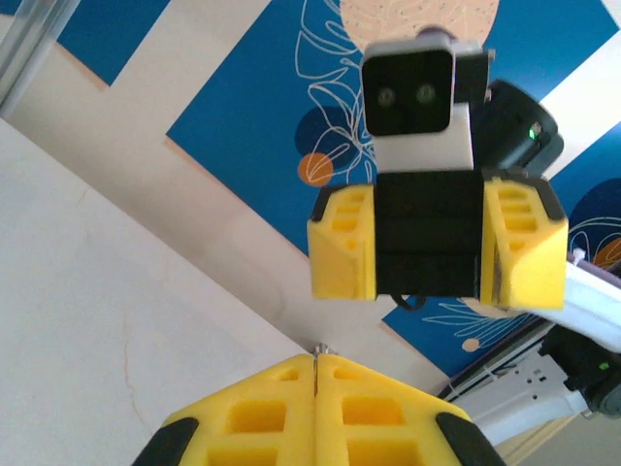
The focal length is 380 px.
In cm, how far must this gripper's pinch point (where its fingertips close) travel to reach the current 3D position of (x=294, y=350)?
64.4

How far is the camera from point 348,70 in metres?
0.608

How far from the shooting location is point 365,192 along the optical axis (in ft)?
0.595

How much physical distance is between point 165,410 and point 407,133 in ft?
1.336

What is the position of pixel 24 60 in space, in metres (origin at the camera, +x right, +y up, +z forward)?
(-0.444, 0.266, 0.587)

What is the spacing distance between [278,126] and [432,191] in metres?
0.489

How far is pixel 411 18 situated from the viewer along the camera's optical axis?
0.580 metres

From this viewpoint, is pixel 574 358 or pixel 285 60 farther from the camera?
pixel 285 60

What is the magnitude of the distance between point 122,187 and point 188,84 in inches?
8.72

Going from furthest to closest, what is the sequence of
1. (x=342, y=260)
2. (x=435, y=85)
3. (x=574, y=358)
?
(x=574, y=358) → (x=435, y=85) → (x=342, y=260)

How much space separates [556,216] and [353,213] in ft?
0.255

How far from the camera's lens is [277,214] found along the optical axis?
0.700 meters

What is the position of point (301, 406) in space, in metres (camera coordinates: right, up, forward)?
(-0.002, -0.031, 0.067)

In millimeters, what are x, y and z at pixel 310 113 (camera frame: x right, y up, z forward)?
(0, 198, 633)

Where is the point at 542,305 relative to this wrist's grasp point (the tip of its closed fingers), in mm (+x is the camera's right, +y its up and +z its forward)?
(77, 10, 35)

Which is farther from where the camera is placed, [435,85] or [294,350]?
[294,350]

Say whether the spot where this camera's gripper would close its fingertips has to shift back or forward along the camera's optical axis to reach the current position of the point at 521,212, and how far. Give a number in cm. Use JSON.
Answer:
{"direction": "forward", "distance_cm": 5.8}

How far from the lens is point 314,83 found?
0.615m

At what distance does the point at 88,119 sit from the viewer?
637 mm

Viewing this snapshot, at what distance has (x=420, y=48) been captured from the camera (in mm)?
168

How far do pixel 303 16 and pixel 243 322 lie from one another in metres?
0.501

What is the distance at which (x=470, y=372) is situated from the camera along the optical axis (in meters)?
0.825

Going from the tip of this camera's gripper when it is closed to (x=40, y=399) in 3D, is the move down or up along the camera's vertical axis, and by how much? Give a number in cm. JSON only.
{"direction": "down", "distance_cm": 11.8}

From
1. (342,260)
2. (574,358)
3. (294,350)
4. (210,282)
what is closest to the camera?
(342,260)

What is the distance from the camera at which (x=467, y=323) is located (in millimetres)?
789

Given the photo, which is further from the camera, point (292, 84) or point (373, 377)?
point (292, 84)

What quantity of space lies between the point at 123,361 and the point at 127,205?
1.137 feet
